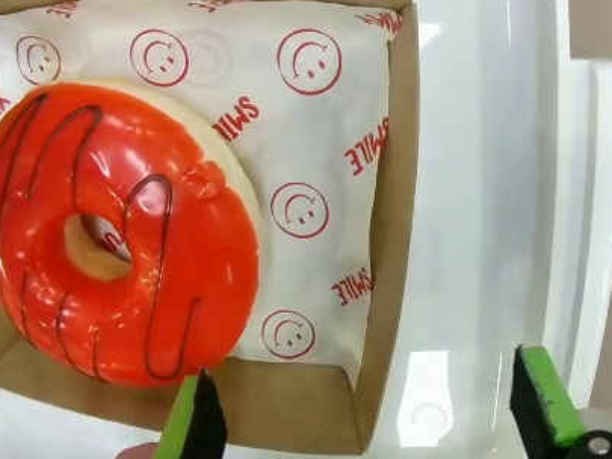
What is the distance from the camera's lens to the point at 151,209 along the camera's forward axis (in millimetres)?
133

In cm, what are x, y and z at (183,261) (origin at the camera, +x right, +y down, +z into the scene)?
(-3.1, 0.8, 13.8)

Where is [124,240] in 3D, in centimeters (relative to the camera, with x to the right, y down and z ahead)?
(-4.8, 0.3, 13.9)

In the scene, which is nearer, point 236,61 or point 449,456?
point 236,61

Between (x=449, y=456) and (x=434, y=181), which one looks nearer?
(x=434, y=181)

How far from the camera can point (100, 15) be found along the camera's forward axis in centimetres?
14.7

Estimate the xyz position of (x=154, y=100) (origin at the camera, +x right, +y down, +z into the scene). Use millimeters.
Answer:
(-40, -34, 138)

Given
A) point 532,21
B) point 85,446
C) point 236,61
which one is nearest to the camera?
point 532,21

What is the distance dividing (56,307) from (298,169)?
8.1 centimetres

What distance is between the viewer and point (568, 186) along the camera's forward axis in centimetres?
13.3

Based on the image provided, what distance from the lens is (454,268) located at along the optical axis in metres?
0.16

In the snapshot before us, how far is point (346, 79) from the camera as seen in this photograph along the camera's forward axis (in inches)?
5.75

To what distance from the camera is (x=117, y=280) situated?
149mm

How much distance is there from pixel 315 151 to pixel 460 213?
0.05 metres

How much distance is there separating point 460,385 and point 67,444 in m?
0.17

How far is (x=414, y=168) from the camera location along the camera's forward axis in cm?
13.7

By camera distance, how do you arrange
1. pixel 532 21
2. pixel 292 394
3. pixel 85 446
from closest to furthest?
pixel 532 21 → pixel 292 394 → pixel 85 446

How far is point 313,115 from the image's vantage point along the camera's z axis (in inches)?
5.97

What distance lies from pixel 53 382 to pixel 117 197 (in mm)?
83

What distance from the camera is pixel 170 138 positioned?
13.1 cm

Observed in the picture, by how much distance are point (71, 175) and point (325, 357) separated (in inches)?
3.95

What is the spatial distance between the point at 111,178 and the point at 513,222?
0.11 metres

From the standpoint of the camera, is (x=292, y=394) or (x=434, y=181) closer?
(x=434, y=181)
